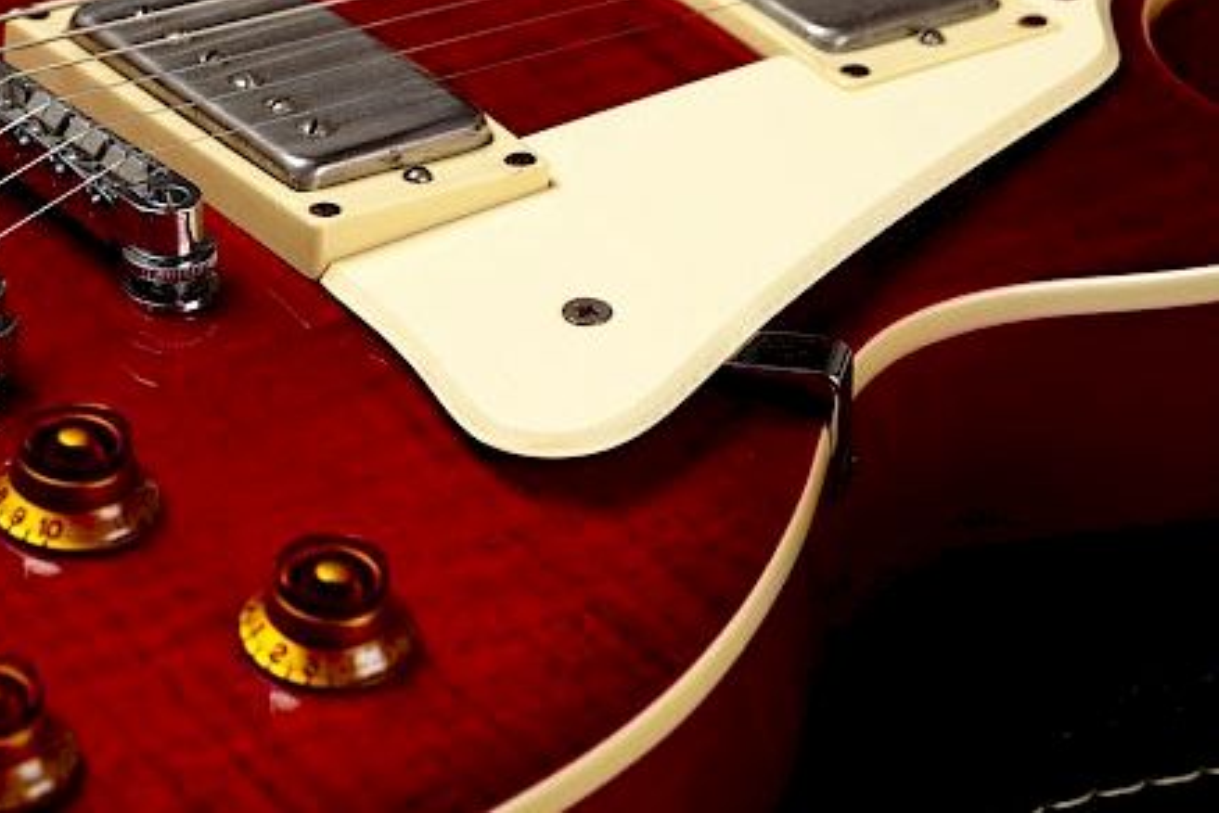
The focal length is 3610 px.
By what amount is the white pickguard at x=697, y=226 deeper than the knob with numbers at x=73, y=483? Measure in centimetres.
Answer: 8.1 centimeters, approximately.
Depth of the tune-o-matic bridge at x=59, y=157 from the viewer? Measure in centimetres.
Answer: 58.9 centimeters or so.
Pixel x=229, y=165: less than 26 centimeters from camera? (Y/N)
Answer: N
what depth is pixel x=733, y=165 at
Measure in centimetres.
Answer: Its depth is about 62.1 centimeters.
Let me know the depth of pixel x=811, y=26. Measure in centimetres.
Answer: It's roughly 66.2 centimeters from the lens.
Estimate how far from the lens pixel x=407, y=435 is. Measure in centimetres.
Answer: Its depth is about 55.6 centimeters.
